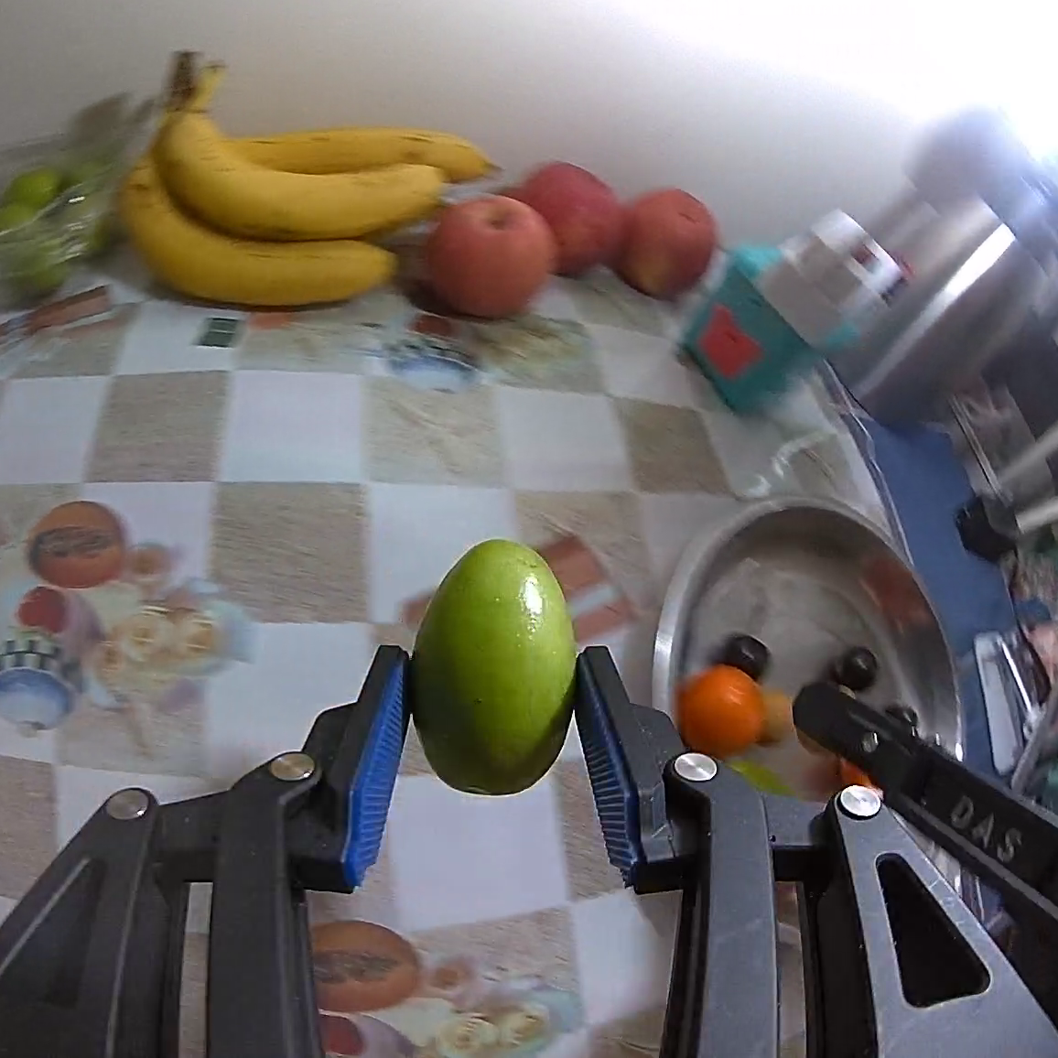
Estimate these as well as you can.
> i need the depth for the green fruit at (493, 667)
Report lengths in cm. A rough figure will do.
About 10cm.
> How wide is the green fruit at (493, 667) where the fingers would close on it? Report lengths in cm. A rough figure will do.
About 3cm.
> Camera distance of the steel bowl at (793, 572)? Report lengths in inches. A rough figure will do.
About 11in.
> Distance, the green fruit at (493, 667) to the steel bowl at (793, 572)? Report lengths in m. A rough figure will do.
About 0.25m.
